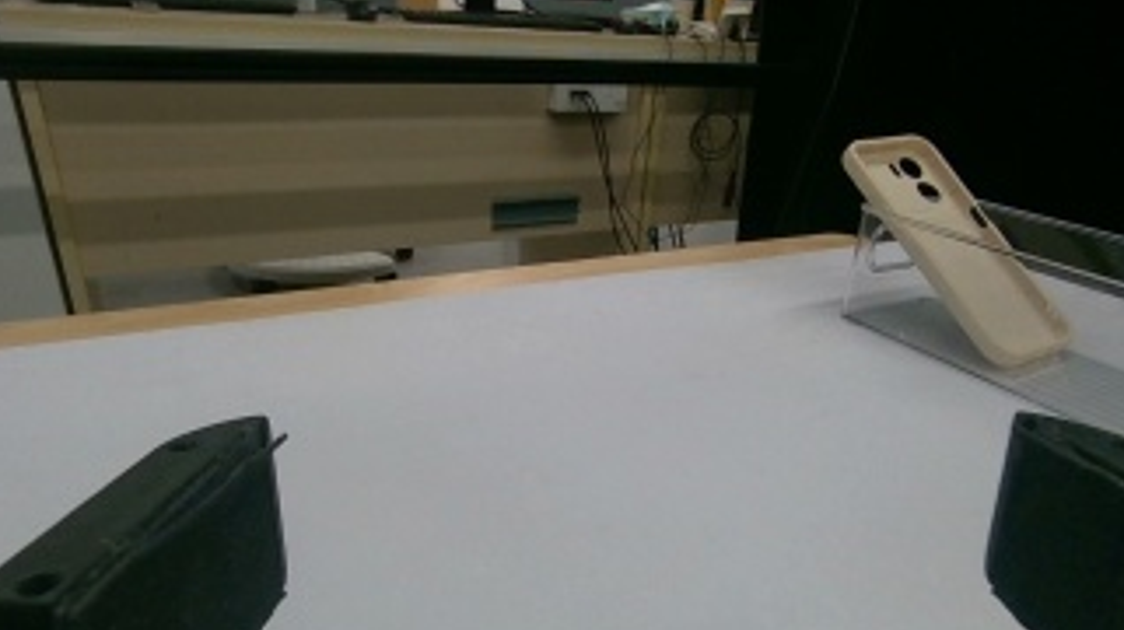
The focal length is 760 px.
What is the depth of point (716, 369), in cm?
41.0
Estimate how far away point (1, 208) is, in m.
1.19
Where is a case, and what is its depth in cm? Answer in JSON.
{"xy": [954, 250], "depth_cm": 45.6}
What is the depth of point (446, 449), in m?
0.32
